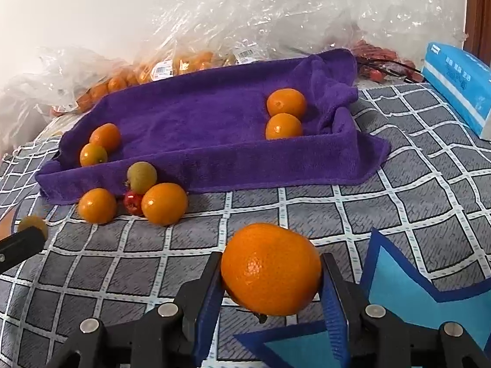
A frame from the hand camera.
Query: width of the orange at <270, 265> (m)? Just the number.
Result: 0.040
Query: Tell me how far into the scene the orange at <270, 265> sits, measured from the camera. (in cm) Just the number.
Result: 9.5
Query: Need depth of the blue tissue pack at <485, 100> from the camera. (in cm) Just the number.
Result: 20.0
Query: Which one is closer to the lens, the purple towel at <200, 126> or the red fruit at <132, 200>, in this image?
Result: red fruit
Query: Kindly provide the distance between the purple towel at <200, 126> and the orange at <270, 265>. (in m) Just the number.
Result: 0.234
